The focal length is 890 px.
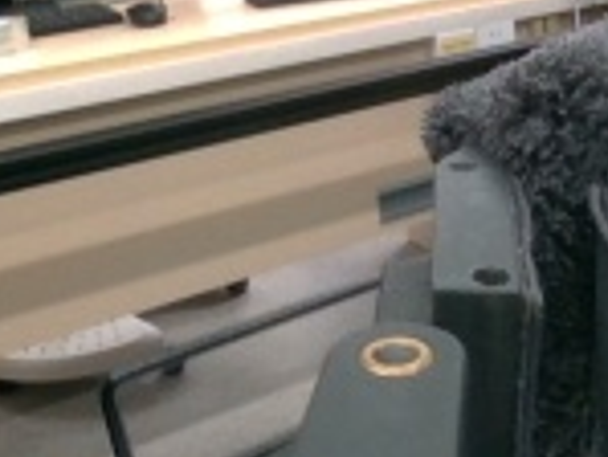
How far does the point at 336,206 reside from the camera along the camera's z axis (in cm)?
158.8

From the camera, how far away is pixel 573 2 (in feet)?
5.280

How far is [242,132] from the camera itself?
1.087 meters

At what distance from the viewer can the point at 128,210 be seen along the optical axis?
1441 mm

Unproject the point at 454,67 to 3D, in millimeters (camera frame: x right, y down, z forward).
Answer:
(208, -221, 1192)

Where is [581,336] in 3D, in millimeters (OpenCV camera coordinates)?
(31, 12, 96)

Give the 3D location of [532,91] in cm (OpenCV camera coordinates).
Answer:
(2.7, -1.6, 10.1)

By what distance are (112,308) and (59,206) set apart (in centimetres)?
19.1

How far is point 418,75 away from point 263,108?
0.745ft

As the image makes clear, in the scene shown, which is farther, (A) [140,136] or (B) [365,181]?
(B) [365,181]

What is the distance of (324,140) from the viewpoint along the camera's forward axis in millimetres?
1536

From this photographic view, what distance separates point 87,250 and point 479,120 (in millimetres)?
1378

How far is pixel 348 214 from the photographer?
1603 millimetres

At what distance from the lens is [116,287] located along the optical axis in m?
1.474

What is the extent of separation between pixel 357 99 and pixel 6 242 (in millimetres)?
578

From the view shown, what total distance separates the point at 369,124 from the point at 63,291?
0.563 m

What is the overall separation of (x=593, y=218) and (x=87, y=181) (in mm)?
1356

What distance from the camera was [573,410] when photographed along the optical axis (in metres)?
0.097

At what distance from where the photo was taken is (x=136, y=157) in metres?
1.049
